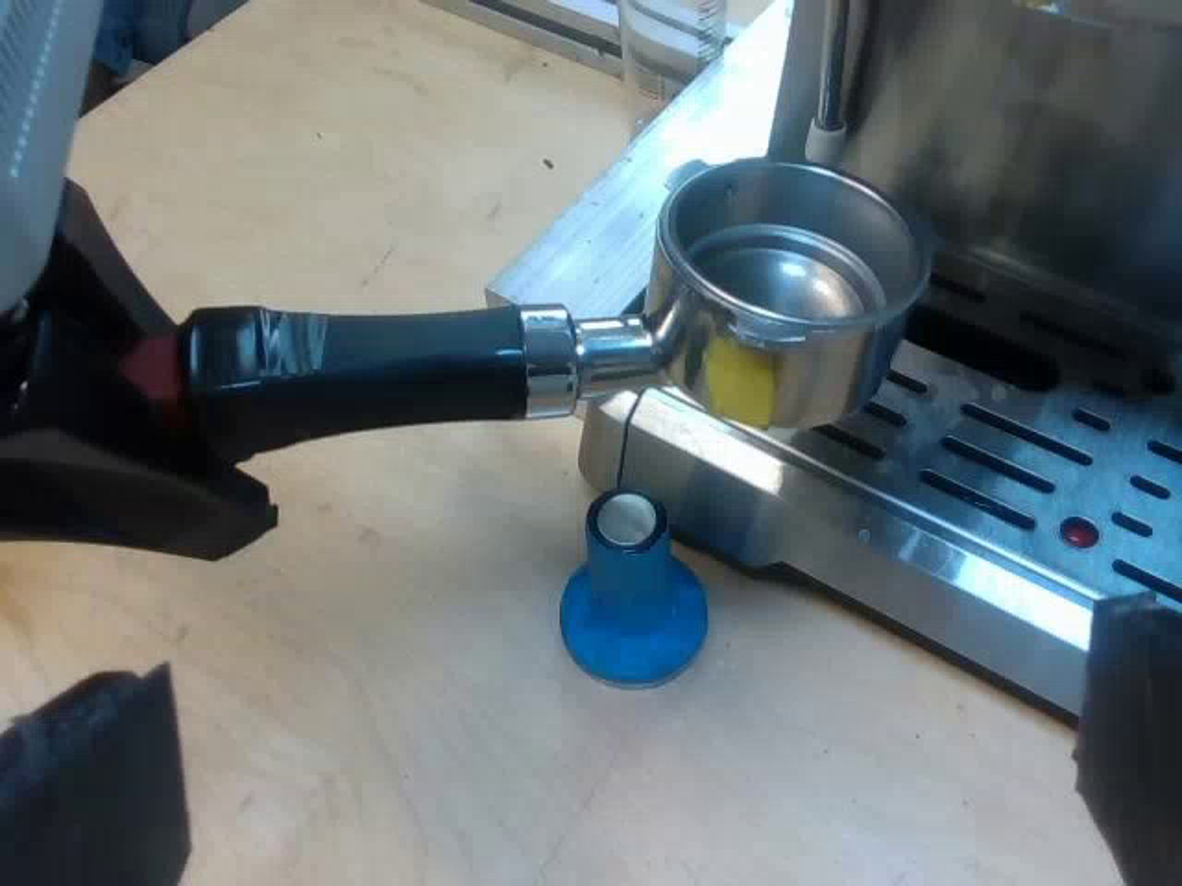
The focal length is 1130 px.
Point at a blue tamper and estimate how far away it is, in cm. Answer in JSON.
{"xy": [632, 600], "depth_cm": 35.3}
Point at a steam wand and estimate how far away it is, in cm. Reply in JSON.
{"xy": [832, 78], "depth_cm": 38.4}
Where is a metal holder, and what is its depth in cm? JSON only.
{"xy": [795, 277], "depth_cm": 27.4}
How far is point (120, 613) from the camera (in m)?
0.41
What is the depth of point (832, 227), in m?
0.27
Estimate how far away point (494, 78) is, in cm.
57.6
